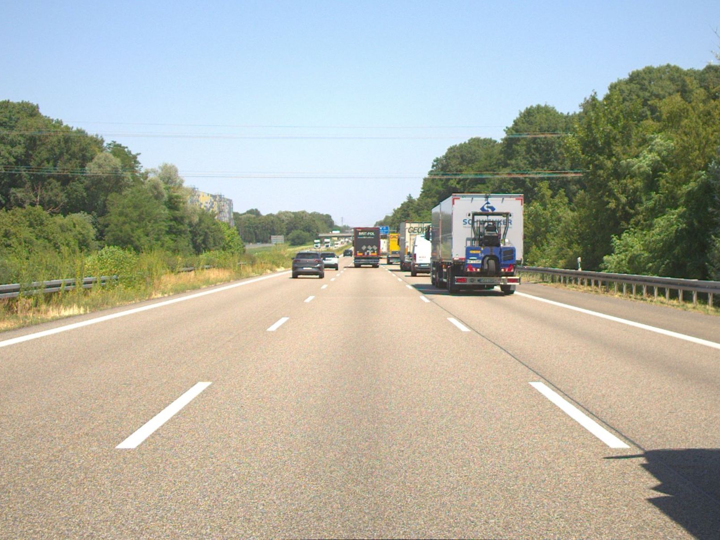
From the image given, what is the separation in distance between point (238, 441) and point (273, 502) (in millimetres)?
3075

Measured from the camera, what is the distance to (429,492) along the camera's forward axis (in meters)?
9.80

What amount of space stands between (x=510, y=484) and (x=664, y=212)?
5462cm

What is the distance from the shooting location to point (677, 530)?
8.47 m

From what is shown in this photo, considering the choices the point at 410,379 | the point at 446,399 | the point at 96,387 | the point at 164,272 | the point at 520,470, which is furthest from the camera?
the point at 164,272

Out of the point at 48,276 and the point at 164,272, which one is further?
the point at 164,272

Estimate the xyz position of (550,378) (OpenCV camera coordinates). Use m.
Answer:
(2.33, 1.32, 18.87)

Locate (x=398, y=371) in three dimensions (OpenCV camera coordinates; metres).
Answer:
(0.50, 1.28, 19.71)

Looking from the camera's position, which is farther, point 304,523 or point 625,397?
point 625,397

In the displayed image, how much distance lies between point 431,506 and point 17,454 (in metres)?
3.88

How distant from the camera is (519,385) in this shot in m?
17.7

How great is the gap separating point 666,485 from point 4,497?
4.29 meters

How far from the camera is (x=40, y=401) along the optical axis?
15.6m

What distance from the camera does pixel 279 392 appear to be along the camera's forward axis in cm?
1675

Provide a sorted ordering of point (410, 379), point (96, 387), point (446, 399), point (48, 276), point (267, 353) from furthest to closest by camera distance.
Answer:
point (48, 276), point (267, 353), point (410, 379), point (96, 387), point (446, 399)

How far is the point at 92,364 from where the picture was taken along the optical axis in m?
20.4

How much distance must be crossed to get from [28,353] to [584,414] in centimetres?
1071

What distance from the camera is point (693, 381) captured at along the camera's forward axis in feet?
60.6

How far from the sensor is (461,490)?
32.6ft

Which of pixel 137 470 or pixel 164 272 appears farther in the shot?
pixel 164 272

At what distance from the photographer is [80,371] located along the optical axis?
764 inches

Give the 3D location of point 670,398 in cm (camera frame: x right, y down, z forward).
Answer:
(330, 135, 1634)

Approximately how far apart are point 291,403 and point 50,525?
22.9ft
